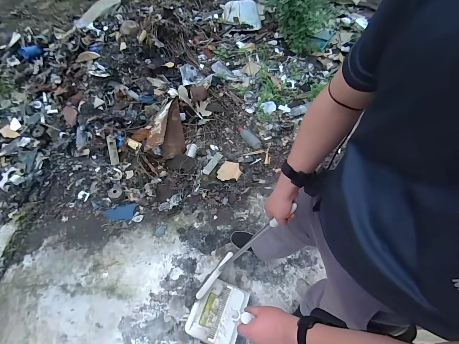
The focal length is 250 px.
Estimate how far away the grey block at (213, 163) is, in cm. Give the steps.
Edge pixels: (220, 153), (204, 174)
True size ~ 18.0 cm
Size in pixels = sqrt((220 - 204)**2 + (174 - 153)**2) = 26 px
Distance = focal length * true size / size in pixels = 250 * 18.0 / 26 = 173.1 cm
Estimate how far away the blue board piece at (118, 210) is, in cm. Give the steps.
Edge pixels: (104, 215), (136, 209)
True size ~ 20.0 cm
Size in pixels = sqrt((136 - 104)**2 + (215 - 209)**2) = 33 px
Distance = focal length * true size / size in pixels = 250 * 20.0 / 33 = 151.5 cm
